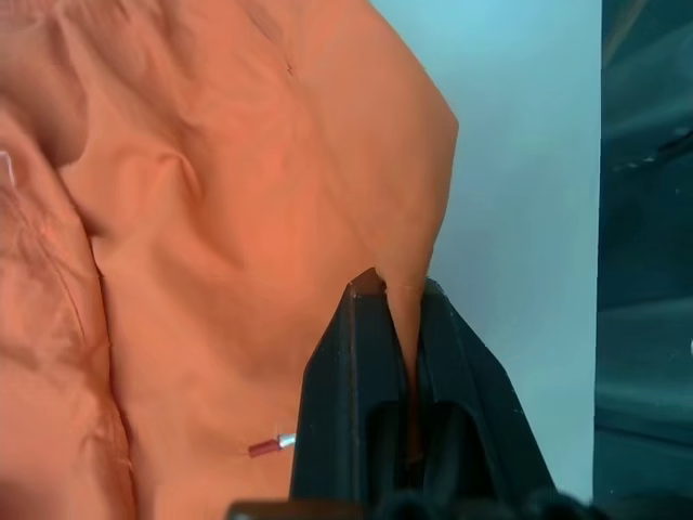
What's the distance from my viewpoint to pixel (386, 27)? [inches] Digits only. 3.3
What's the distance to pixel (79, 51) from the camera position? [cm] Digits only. 17.8
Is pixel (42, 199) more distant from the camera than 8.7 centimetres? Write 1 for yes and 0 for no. 1
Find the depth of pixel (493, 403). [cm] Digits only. 6.3
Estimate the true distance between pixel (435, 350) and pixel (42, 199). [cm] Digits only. 17.9
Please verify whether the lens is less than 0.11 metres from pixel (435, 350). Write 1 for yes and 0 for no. 1
